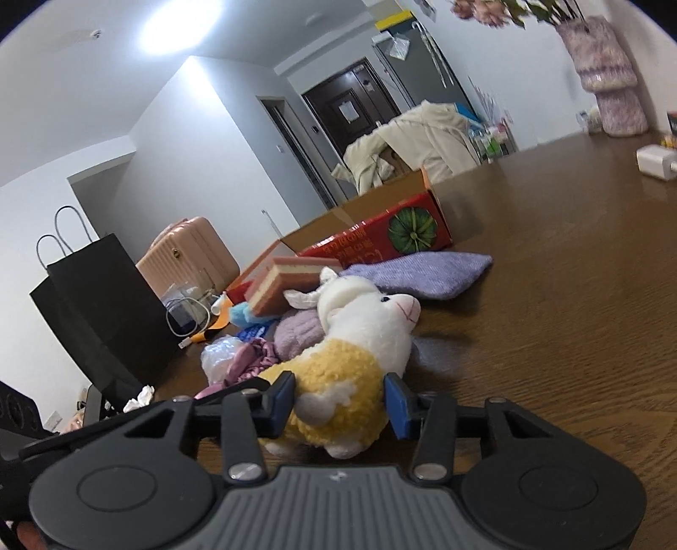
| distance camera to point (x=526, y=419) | 74 millimeters |
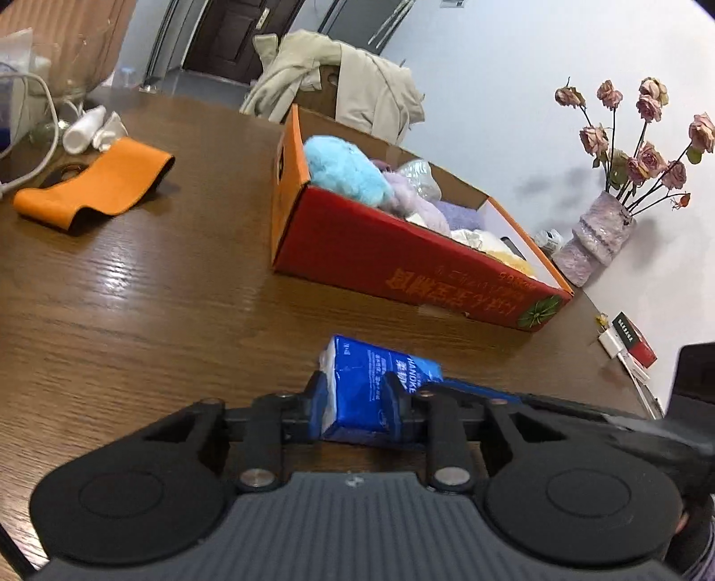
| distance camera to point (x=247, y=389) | 154 millimeters |
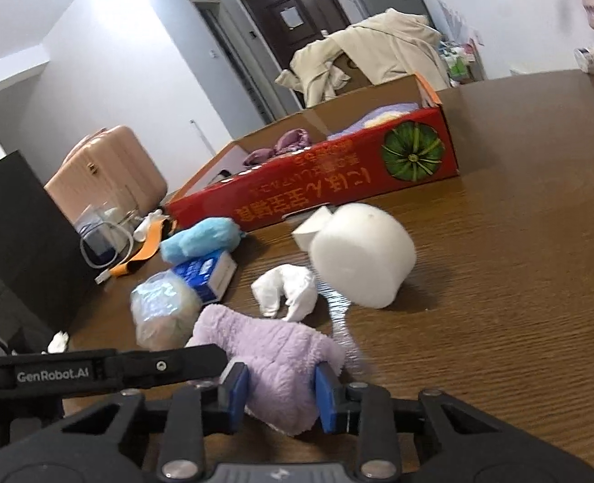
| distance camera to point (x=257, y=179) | 334 millimeters |
